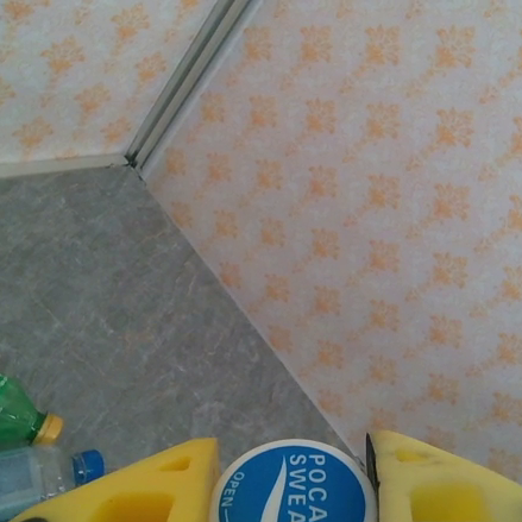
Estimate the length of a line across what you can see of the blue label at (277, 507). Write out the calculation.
Actual size: about 2.3 cm
Endpoints: (219, 507), (365, 507)
Size in the image = 365 - 219 = 146 px
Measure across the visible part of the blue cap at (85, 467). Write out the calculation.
Actual size: about 2.7 cm
Endpoints: (74, 470), (104, 464)
Size in the image = sqrt((104 - 74)^2 + (470 - 464)^2) = 31 px
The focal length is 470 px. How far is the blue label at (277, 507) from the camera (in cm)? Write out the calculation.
Distance from the camera = focal length * actual size / size in the image = 470 * 2.3 / 146 = 7.4 cm
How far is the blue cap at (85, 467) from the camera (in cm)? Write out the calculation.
Distance from the camera = focal length * actual size / size in the image = 470 * 2.7 / 31 = 40.9 cm
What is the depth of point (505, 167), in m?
0.58
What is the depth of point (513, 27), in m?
0.53
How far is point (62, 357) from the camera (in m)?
0.52
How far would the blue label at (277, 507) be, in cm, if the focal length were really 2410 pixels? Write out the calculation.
Distance from the camera = focal length * actual size / size in the image = 2410 * 2.3 / 146 = 38.0 cm
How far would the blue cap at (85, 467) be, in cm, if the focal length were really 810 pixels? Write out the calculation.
Distance from the camera = focal length * actual size / size in the image = 810 * 2.7 / 31 = 70.5 cm
